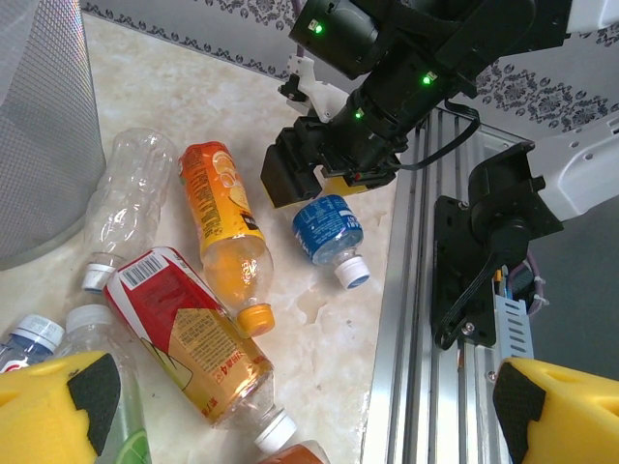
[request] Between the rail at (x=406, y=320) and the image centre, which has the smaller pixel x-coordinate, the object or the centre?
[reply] the centre
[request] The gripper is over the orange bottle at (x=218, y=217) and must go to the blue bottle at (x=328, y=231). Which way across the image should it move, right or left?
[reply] right
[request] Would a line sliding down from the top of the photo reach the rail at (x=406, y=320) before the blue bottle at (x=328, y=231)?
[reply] no
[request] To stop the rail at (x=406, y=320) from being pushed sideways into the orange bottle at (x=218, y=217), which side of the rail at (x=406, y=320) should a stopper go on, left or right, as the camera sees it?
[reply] left
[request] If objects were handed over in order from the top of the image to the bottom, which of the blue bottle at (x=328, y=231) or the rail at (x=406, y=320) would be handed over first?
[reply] the blue bottle
